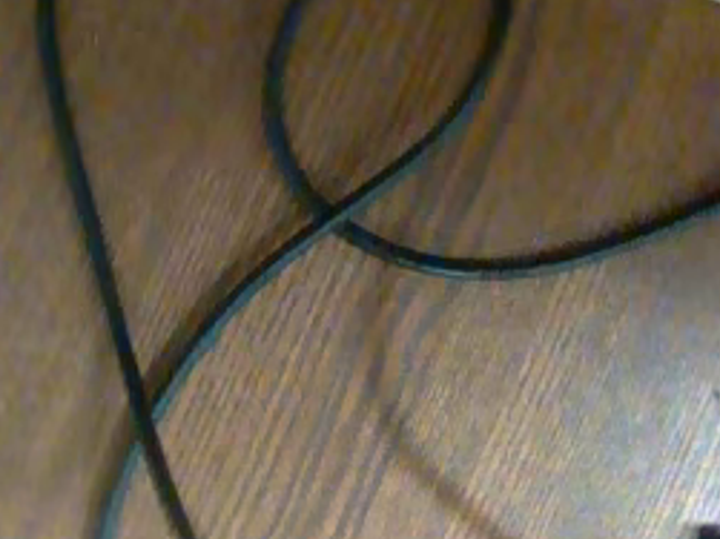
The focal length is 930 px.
> In this picture, how far from the camera is pixel 76,213? Tell me briefly.
The z-distance from the camera to pixel 76,213 is 10.9 in.
> Tell me the distance from the camera to pixel 187,411. Tell me briefly.
The distance from the camera to pixel 187,411 is 10.9 in.
> How far apart, point to point, are pixel 351,27 and pixel 414,58? Tell me briefly.
As the crow flies, pixel 351,27 to pixel 414,58 is 0.8 in.
> What's the camera depth reading for pixel 351,27? Tell me briefly.
The distance from the camera to pixel 351,27 is 11.1 in.
